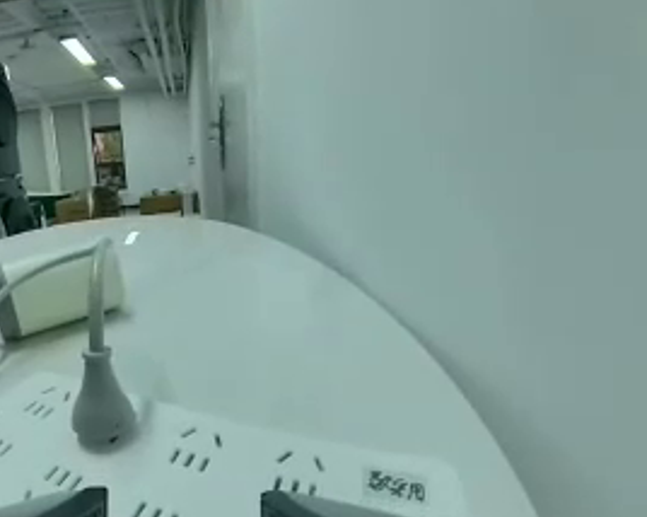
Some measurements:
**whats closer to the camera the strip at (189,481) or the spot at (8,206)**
strip at (189,481)

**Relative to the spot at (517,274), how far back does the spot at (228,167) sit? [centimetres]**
130.9

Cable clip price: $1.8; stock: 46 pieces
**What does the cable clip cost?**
$1.8

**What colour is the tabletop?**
The tabletop is white.

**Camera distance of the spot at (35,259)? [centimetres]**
22.9

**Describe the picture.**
A gripper's view of a round-edged table beside a plain wall, with a power strip and a plugged-in cord in front and a room with ceiling lights behind.

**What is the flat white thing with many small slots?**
A power strip.

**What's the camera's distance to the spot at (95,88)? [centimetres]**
324.9

